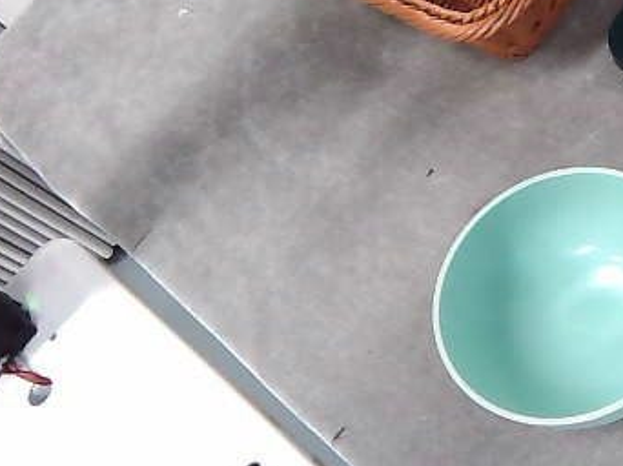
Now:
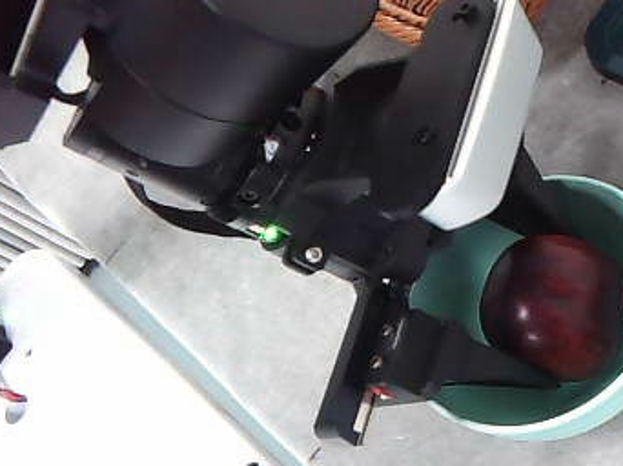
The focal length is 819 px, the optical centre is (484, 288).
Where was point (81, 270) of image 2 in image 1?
[107, 260]
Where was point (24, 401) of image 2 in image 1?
[49, 384]
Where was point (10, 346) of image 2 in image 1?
[35, 331]
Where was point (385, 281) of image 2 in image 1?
moved
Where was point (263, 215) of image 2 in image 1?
moved
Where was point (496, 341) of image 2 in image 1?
moved
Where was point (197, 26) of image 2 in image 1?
moved
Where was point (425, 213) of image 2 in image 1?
moved
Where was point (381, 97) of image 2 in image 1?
moved
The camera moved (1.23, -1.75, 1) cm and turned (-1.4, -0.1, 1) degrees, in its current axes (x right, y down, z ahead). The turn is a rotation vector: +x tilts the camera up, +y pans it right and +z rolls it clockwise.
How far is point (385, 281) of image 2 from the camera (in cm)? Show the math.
In image 1: it moved, so can't triangulate
Depth ≈ 28.3 cm
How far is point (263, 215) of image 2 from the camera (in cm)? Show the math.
In image 1: it moved, so can't triangulate
Depth ≈ 25.7 cm
